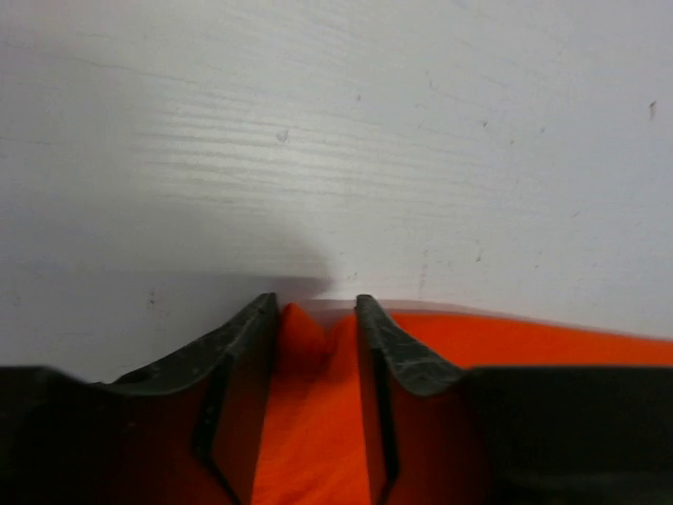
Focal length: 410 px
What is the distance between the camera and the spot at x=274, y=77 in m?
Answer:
0.134 m
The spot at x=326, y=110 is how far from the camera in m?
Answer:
0.145 m
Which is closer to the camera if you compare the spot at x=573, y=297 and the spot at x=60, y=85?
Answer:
the spot at x=60, y=85
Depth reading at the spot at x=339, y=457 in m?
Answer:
0.177 m
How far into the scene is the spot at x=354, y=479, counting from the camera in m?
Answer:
0.191 m
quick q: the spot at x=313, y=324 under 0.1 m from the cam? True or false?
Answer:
false
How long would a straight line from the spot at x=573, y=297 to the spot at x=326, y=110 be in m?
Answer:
0.184 m
